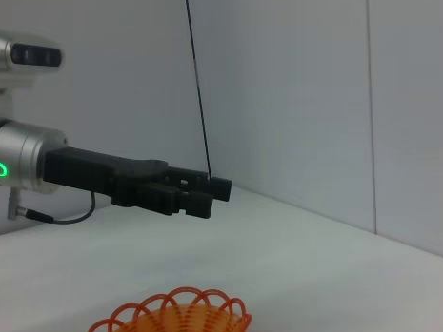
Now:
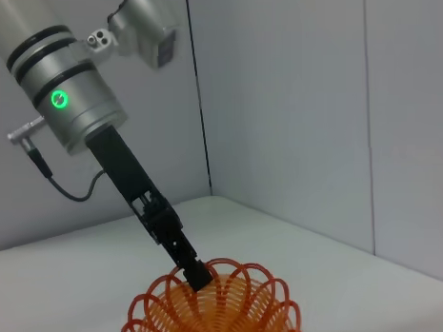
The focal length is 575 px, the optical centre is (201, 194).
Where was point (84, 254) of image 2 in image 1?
[84, 238]
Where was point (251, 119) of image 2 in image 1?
[249, 102]
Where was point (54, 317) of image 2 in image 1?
[57, 298]
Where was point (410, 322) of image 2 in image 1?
[413, 297]
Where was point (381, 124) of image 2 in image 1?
[382, 102]
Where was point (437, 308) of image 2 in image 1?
[439, 283]
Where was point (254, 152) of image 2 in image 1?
[253, 135]
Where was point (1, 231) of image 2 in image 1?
out of view
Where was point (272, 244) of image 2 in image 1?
[273, 225]
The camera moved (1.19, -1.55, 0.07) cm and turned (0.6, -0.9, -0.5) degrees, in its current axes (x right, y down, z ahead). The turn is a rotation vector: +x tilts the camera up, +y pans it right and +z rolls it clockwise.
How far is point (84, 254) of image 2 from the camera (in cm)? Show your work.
Match in image 1: (84, 238)
Lens distortion: small
Corrected for the turn = (84, 238) rotated by (-0.6, 0.9, 0.5) degrees = (93, 243)
Parallax in y = 243 - 254 = -11 px
Pixels from centre = 243 - 194 = 49 px
Depth = (focal length * move down - pixels from centre * move ahead) / parallax = (575 * (-1.55) - 49 * 0.07) / (-11) = (-891.25 - 3.43) / (-11) = -894.68 / (-11) = 81.3 cm
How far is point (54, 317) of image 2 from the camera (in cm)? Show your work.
Match in image 1: (57, 298)
Lens distortion: small
Corrected for the turn = (57, 298) rotated by (-0.6, 0.9, 0.5) degrees = (65, 303)
Parallax in y = 303 - 317 = -14 px
Pixels from centre = 303 - 194 = 109 px
Depth = (focal length * move down - pixels from centre * move ahead) / parallax = (575 * (-1.55) - 109 * 0.07) / (-14) = (-891.25 - 7.63) / (-14) = -898.88 / (-14) = 64.2 cm
